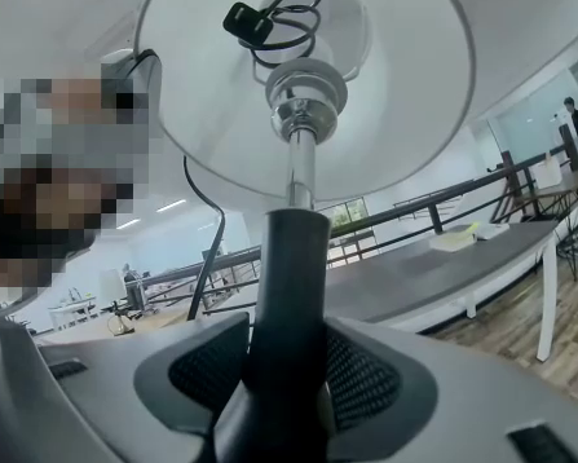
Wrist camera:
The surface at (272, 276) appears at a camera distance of 96 mm.
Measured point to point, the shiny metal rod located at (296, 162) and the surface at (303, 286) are 68 mm apart.
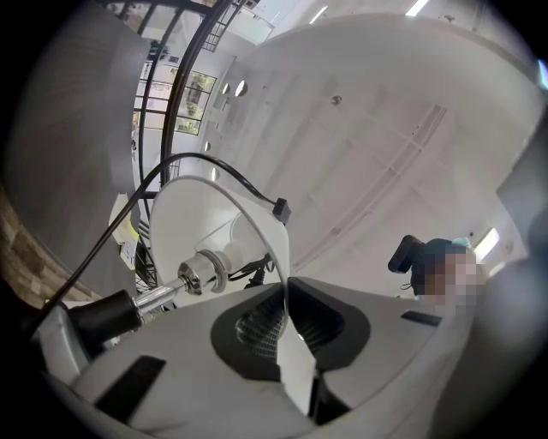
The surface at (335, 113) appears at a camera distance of 2036 mm.
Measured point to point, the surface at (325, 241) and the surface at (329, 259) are 400 mm apart.
